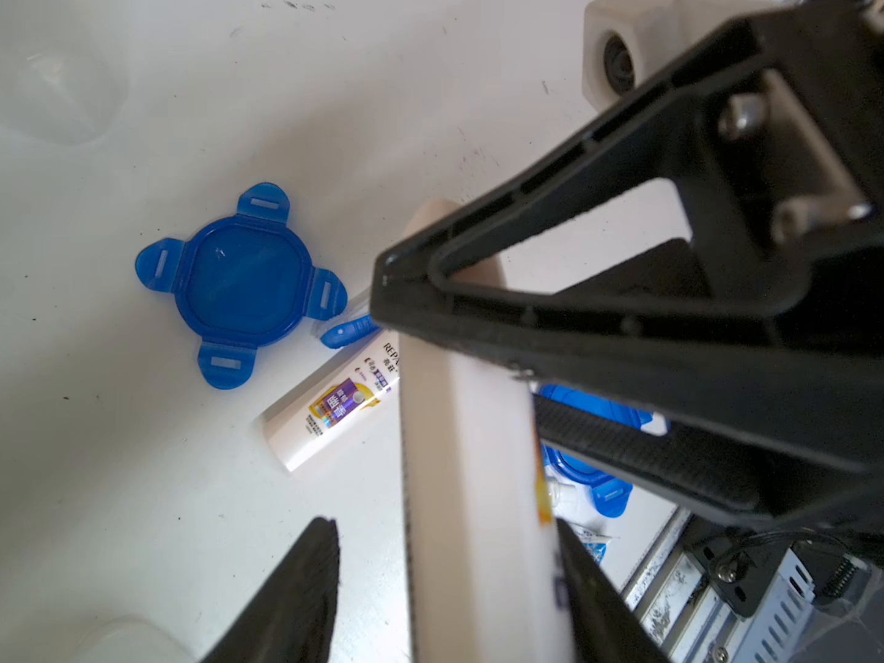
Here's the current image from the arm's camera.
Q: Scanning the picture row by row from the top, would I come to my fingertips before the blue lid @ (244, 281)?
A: no
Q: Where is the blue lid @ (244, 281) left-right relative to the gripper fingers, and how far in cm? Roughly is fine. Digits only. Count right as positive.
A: -13
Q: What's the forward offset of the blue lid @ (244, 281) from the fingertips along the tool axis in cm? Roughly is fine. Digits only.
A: 18
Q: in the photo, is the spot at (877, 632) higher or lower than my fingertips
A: lower
